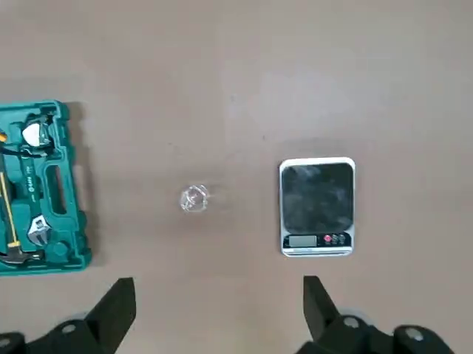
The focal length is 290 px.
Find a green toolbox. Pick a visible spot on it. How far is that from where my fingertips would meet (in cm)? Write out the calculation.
Where the fingertips would meet: pixel (221, 278), depth ≈ 15.6 cm
Green toolbox: pixel (43, 240), depth ≈ 56.3 cm
Forward = object depth − fingertip depth = 56.3 − 15.6 = 40.7 cm
Right of the fingertips ≈ -37.7 cm
Down from the fingertips ≈ 6.8 cm
Total distance = √(forward² + right² + down²) = √(40.7² + (-37.7)² + 6.8²) = 55.9 cm
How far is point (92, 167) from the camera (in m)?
0.594
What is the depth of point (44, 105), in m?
0.540
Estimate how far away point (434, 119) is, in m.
0.552
